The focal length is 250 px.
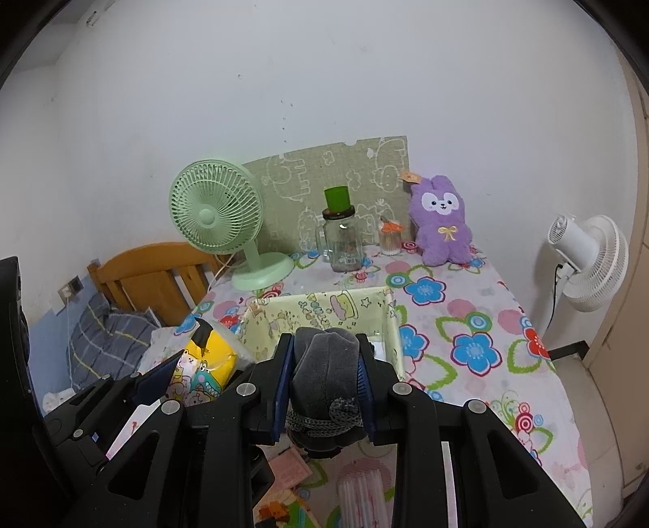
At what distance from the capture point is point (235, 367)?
12.2 centimetres

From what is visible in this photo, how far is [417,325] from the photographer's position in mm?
377

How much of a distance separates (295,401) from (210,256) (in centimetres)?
72.9

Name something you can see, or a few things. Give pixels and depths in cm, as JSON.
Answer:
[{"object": "purple bunny", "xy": [439, 224], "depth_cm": 48.9}, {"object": "flowered tablecloth", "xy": [466, 324], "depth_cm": 34.8}, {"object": "green fan", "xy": [215, 220], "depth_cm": 45.2}]

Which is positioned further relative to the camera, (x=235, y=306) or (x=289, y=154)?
(x=289, y=154)

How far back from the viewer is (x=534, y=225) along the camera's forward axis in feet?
1.78

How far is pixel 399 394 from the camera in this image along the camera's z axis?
7.3cm

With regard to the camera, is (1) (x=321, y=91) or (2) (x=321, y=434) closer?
(2) (x=321, y=434)

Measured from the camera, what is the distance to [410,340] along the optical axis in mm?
354

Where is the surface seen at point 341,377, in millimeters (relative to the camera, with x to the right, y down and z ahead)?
(8, 40, 94)

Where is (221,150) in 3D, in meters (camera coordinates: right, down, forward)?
(-0.281, -0.356, 0.589)

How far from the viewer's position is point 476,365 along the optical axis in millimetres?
281

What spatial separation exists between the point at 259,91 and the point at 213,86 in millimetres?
146

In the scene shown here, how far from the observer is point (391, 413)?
0.230 ft

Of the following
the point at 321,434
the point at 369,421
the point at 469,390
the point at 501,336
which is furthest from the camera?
the point at 501,336

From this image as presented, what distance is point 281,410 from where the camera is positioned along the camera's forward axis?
77mm

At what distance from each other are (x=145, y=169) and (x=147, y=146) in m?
0.08

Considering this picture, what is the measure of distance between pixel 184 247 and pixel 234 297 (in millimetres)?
331
